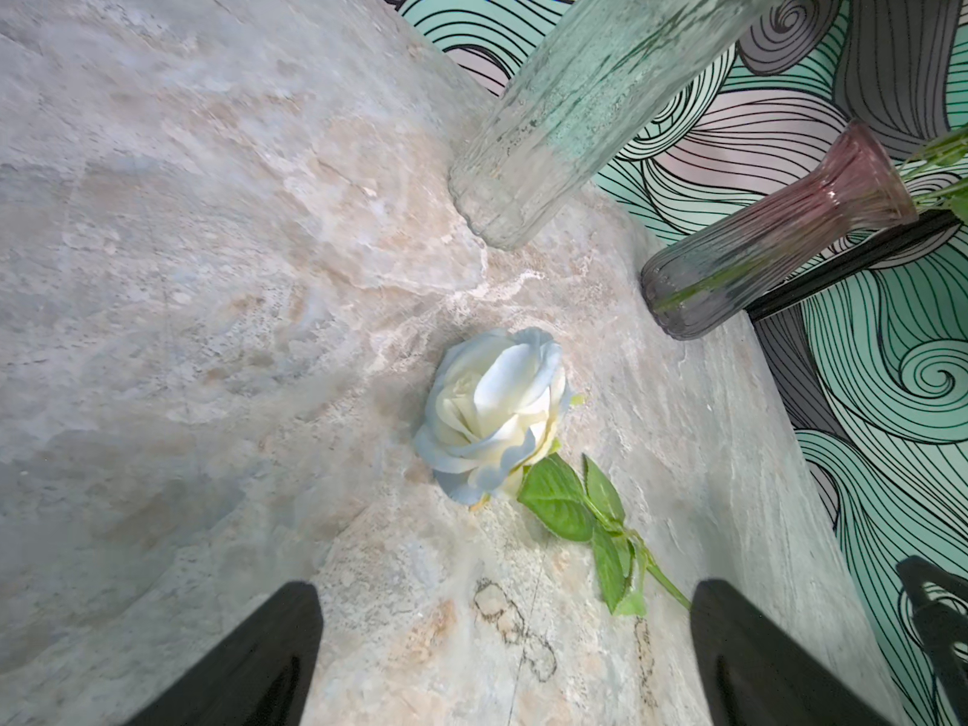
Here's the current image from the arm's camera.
1. When swapping the white rose at (498, 399) and the purple vase, which object travels toward the left of the frame: the white rose at (498, 399) or the purple vase?
the purple vase
2. If the camera faces along -z, as in OpenGL, which would have the smaller z coordinate, the white rose at (498, 399) or the purple vase?
the purple vase
3. Would the purple vase appear on the right or left if this photo were shown mirrored?
left
4. If they were exactly equal in size, which would fill more of the frame: the purple vase or the white rose at (498, 399)?
the white rose
